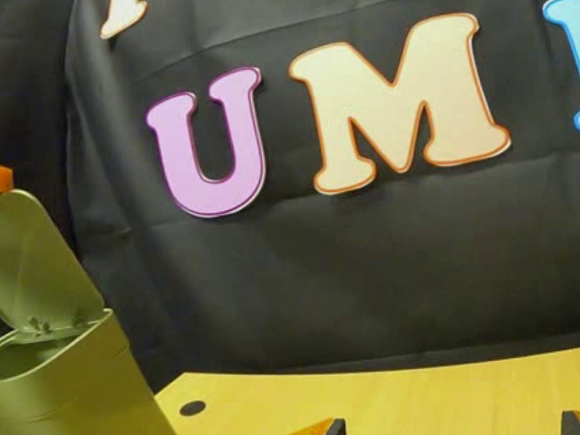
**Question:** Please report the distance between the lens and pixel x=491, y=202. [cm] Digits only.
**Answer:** 73.4

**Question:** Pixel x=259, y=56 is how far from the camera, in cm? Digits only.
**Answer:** 94.1

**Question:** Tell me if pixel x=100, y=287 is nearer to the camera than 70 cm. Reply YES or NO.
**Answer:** NO

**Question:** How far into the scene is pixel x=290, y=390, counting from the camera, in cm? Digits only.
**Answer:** 76.1

